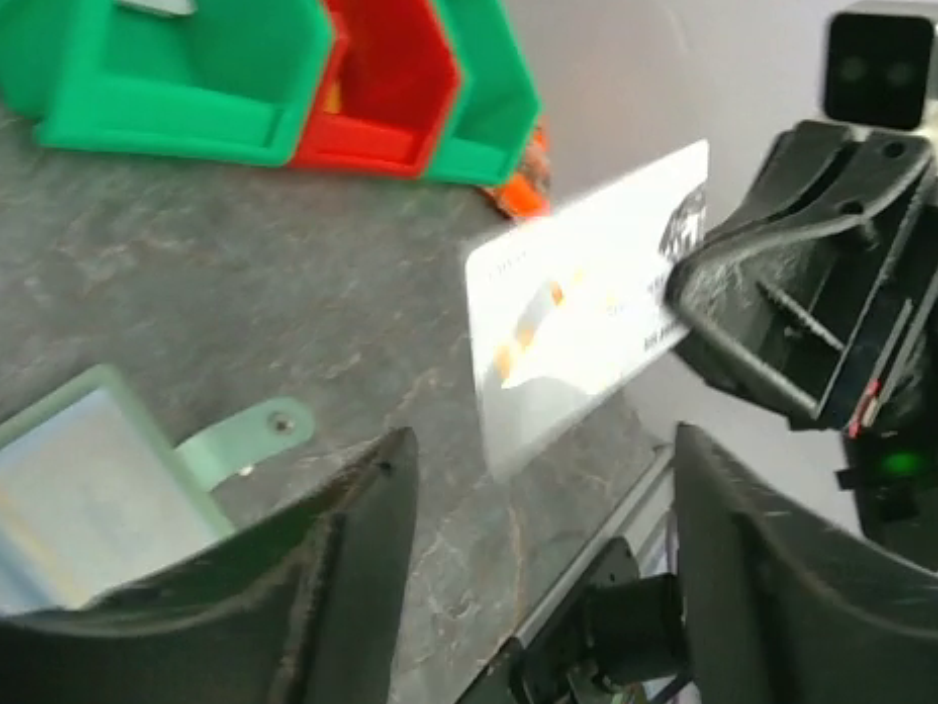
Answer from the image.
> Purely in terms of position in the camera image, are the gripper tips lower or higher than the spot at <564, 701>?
higher
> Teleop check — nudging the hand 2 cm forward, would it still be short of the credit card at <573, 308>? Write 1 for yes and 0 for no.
1
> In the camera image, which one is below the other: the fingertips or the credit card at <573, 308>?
the fingertips
